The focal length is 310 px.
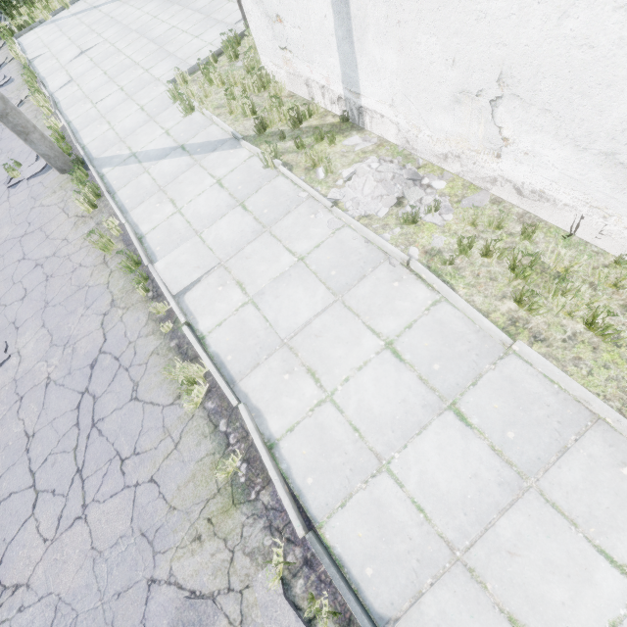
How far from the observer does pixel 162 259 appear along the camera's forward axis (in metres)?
5.79

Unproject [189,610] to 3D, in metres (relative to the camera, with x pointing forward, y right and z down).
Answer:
(3.26, -1.29, 3.09)

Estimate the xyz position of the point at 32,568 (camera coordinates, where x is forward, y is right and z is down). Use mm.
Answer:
(3930, -3518, 3199)

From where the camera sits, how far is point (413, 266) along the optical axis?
440 centimetres

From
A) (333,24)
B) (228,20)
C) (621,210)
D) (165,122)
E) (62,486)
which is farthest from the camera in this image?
(228,20)

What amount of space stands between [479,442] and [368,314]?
196 centimetres

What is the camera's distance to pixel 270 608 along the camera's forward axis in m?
3.14

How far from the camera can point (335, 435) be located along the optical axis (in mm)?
3744

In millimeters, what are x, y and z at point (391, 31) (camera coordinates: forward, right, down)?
(4293, 1067, -3857)

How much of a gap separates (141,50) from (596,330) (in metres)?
15.2

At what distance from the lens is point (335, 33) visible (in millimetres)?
5125

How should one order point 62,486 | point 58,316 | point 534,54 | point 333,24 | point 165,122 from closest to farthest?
point 534,54 → point 62,486 → point 333,24 → point 58,316 → point 165,122

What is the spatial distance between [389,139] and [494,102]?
222 centimetres

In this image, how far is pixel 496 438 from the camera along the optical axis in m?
3.33

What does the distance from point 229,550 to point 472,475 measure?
2.76 m

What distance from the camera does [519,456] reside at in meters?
3.21

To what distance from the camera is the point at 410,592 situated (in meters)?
2.96

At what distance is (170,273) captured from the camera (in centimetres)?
555

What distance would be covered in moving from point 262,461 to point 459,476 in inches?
87.5

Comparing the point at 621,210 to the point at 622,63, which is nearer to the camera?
the point at 622,63

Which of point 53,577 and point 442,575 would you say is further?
point 53,577

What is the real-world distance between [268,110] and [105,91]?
6969 mm

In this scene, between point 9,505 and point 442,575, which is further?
point 9,505
